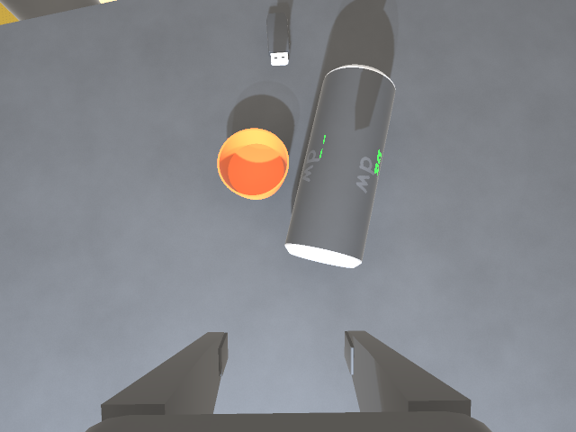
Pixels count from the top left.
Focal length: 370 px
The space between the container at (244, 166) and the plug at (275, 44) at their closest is 0.066 m.
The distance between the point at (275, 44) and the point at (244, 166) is 0.105 m.
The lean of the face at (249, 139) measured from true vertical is 10°.
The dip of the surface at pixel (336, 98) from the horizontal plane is 34°.
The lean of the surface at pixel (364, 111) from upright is 77°.
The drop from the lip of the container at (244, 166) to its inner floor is 0.020 m.
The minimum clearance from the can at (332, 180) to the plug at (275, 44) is 0.042 m.
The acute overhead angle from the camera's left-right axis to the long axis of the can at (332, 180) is 77°.
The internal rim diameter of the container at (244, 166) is 0.049 m.
